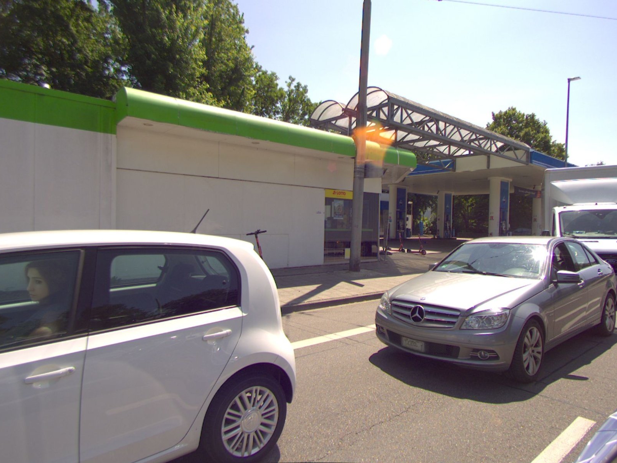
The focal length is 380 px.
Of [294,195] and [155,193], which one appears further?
[294,195]

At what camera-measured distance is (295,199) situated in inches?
454

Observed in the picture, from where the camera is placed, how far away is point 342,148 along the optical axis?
1106cm

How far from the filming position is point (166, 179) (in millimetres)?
9155

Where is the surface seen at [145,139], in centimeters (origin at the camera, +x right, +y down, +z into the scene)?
(-372, -202, 877)

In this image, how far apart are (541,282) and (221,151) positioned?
794cm

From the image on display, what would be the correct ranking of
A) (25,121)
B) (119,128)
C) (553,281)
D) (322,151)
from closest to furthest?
(553,281), (25,121), (119,128), (322,151)

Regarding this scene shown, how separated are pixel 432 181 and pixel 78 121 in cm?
2732

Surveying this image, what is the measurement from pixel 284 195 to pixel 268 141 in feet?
6.52

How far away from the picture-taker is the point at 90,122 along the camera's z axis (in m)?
7.91

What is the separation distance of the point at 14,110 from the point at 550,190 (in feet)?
43.1

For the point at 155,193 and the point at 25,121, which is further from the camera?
the point at 155,193

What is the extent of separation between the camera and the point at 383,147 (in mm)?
12237

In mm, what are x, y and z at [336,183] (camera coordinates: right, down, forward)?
(908, -1517, 12512)

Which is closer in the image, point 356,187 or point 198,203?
point 198,203

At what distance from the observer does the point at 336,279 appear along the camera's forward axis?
10.2 meters

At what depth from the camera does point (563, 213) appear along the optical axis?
35.2 ft

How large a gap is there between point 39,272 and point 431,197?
51794mm

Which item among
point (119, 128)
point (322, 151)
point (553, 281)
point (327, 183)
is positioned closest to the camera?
point (553, 281)

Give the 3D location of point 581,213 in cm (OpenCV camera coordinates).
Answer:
(771, -48, 1071)

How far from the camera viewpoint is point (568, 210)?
944 centimetres

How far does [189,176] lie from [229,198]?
3.96 feet

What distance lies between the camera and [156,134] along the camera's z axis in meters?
8.94
